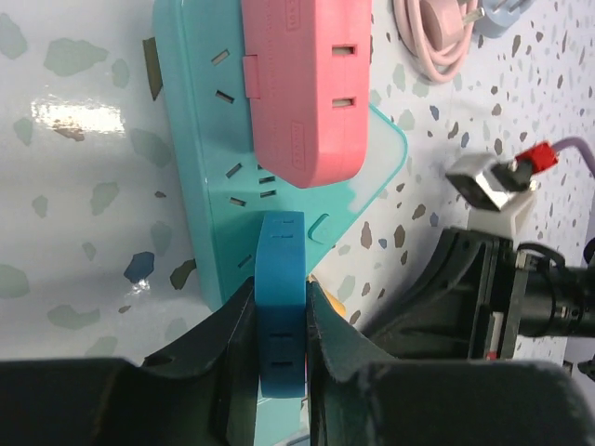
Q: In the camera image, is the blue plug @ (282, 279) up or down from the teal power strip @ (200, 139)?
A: down
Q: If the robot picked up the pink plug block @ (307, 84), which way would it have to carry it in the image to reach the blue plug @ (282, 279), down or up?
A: down
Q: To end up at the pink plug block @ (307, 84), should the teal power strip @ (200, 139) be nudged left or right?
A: right
